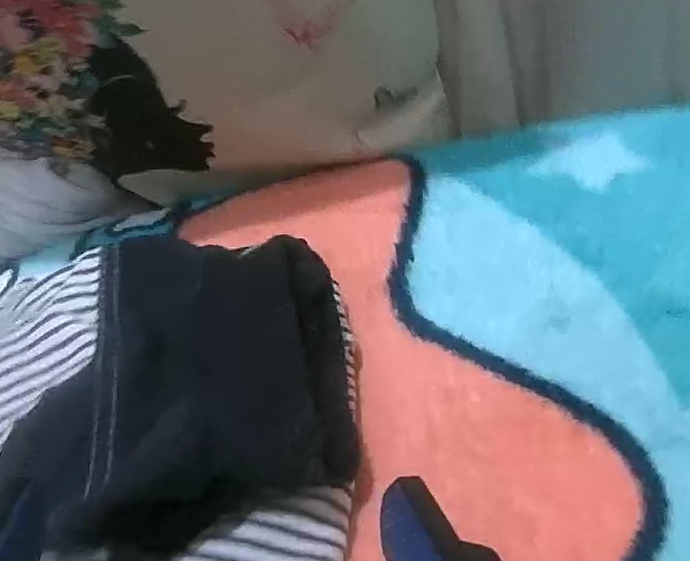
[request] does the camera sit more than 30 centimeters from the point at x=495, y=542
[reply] no
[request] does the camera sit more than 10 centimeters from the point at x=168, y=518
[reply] yes
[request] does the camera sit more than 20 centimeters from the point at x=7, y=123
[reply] yes
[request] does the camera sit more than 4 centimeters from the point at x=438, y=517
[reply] yes
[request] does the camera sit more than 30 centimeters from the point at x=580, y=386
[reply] no
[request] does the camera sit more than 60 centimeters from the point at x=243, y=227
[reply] no
